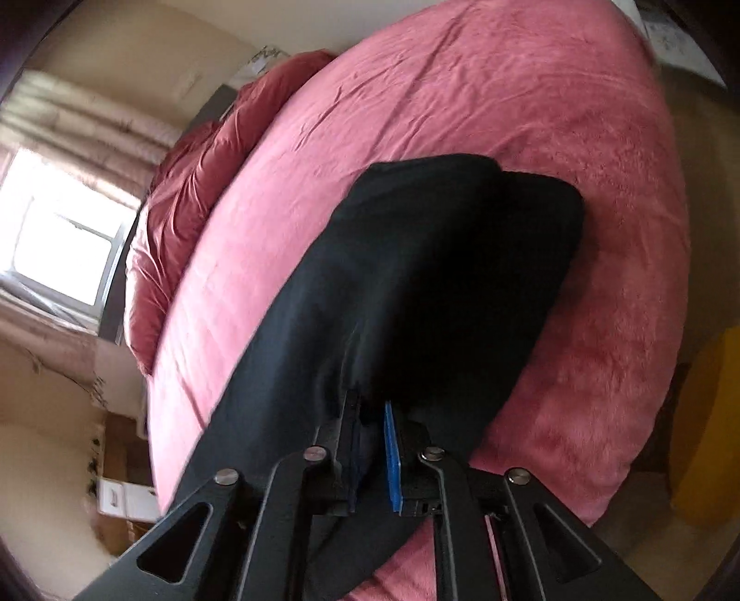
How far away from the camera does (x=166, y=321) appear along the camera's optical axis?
0.917 m

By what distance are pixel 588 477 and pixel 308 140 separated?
47.3cm

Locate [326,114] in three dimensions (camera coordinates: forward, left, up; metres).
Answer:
(0.365, 0.066, 0.334)

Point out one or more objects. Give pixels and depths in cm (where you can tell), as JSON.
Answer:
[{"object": "pants", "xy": [416, 277], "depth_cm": 12.2}, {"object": "window", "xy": [60, 230]}]

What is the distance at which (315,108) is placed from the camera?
443 millimetres

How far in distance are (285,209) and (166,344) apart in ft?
2.425

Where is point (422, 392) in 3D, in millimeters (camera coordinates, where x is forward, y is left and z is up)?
(118, -23, -30)

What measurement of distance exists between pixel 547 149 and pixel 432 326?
11.7 centimetres

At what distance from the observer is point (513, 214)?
11.3cm

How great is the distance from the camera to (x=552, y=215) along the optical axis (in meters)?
0.100

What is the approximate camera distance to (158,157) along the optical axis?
1.215 metres

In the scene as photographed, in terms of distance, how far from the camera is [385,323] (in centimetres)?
12.2

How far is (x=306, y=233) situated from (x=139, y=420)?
205.0 centimetres

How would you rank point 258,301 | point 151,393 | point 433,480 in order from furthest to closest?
point 151,393 > point 258,301 > point 433,480

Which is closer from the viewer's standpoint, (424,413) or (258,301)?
(424,413)

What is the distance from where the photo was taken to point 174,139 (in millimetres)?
1229

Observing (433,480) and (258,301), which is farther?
(258,301)

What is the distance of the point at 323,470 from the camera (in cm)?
7.2
